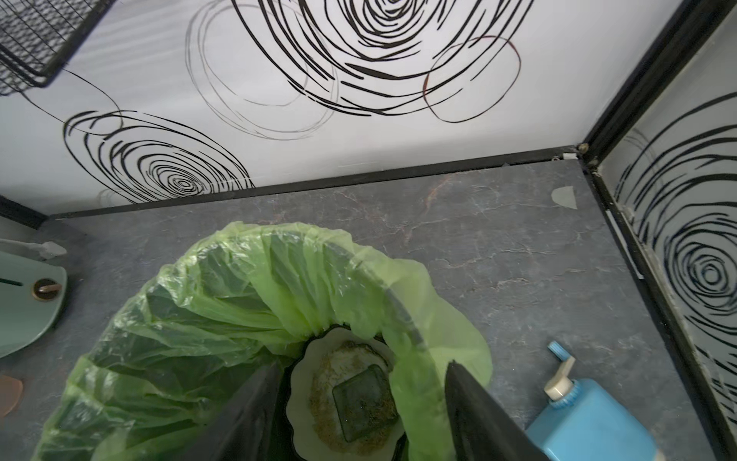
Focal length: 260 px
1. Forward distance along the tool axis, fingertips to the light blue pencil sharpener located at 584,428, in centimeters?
Still 7 cm.
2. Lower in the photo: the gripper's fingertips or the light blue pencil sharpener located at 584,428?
In the photo, the light blue pencil sharpener located at 584,428 appears lower than the gripper's fingertips.
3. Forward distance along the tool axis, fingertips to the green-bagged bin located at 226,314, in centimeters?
Still 7 cm.
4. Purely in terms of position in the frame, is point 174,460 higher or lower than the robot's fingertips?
Point 174,460 is lower in the frame.
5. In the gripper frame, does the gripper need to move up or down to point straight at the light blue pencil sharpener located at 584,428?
It's down.
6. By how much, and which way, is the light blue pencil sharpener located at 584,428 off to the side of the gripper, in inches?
Something like 8 in to the right.
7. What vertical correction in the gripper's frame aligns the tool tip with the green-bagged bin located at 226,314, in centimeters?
Go 4 cm down.
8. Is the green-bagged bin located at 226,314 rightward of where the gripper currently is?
no
